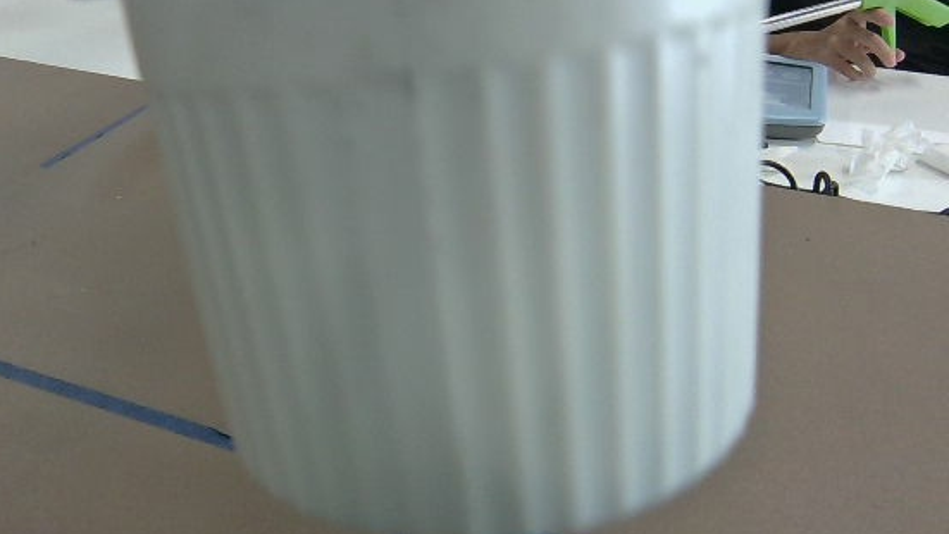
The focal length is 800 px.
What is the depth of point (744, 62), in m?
0.099
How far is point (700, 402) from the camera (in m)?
0.106
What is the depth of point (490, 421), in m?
0.096
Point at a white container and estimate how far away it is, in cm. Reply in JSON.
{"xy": [450, 59], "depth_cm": 8.2}
